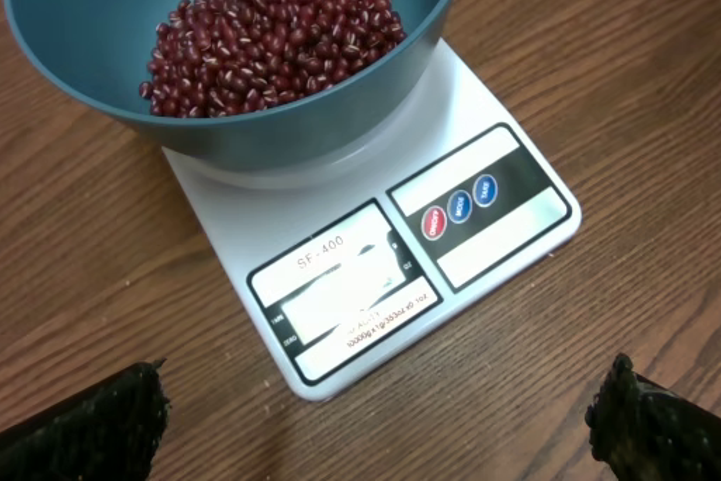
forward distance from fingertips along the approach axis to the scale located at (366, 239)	11 centimeters
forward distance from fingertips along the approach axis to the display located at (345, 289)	10 centimeters
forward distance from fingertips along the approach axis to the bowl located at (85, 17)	14 centimeters
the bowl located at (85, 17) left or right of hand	left
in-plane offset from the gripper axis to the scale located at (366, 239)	left 1 centimeter, down 2 centimeters
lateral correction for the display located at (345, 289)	left
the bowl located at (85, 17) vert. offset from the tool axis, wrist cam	up 7 centimeters
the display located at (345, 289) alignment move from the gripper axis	left 2 centimeters, down 4 centimeters
